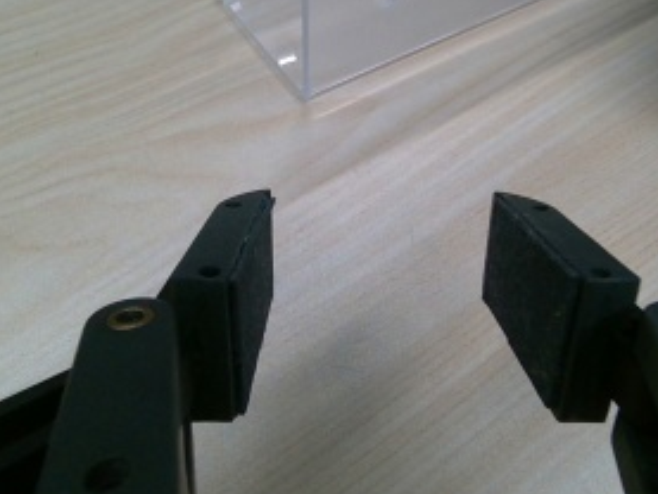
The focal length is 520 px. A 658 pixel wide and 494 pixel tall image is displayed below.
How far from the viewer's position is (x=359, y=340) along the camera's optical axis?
0.432 ft

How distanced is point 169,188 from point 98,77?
55 mm

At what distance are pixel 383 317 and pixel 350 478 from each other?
4.0 cm

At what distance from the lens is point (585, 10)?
0.663 ft

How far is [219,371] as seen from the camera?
0.259 feet

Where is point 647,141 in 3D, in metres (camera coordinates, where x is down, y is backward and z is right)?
(-0.036, -0.169, 0.108)

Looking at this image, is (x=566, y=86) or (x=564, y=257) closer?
(x=564, y=257)

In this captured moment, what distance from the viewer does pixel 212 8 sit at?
19.4 centimetres

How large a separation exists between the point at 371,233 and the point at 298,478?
0.218ft

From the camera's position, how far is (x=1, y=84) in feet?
0.561

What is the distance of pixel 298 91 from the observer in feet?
0.569

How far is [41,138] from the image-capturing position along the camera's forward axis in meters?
0.160

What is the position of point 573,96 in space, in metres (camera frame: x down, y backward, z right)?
(-0.053, -0.178, 0.087)

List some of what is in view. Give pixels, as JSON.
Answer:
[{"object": "clear acrylic rack", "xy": [378, 10]}]

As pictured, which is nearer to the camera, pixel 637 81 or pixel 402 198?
pixel 402 198

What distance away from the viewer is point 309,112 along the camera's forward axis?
6.66 inches

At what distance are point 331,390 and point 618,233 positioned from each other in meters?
0.097

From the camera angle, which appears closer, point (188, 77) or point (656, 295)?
point (656, 295)
